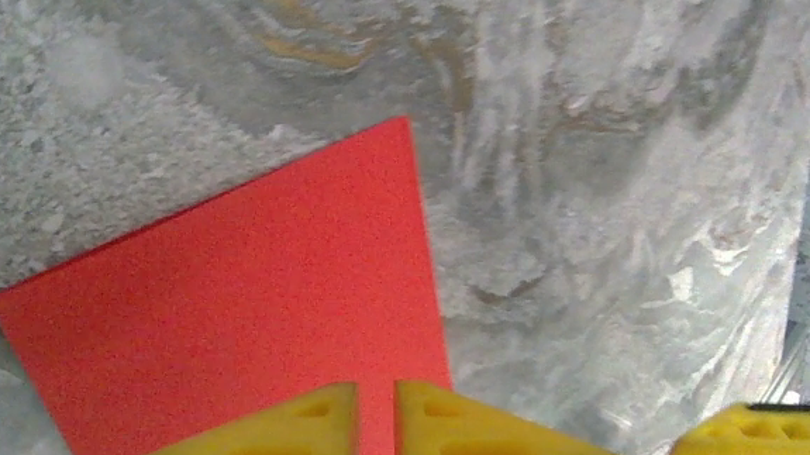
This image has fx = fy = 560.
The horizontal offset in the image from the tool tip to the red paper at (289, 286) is 2.0 centimeters left.
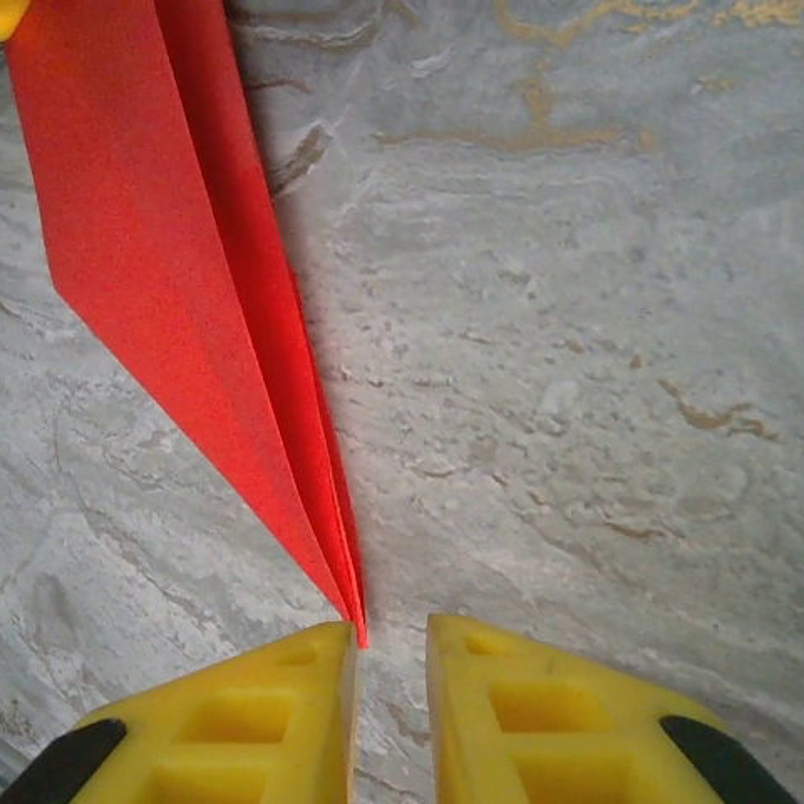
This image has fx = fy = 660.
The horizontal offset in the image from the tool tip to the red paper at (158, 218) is 5.4 centimeters left.
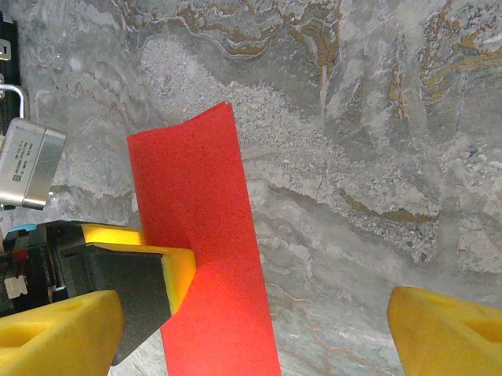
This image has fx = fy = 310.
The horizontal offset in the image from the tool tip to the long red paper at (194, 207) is 4.1 centimeters left.
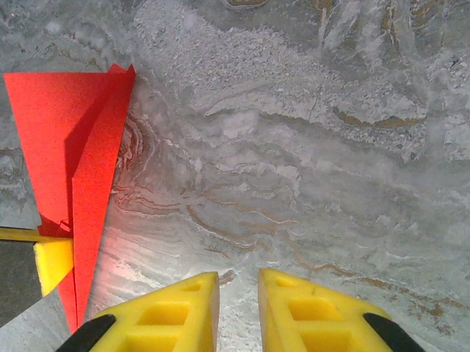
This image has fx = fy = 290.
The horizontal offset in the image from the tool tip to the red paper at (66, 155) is 12.9 centimeters left.
